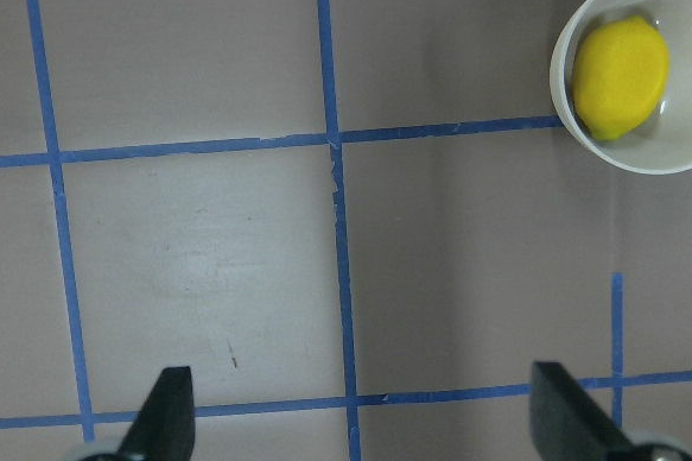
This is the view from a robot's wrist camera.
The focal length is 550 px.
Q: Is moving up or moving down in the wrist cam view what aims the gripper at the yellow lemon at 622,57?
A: Up.
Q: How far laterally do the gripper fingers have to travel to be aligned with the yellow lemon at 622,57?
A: Right: 21.2 cm.
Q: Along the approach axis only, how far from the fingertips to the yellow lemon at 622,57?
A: Approximately 26.1 cm.
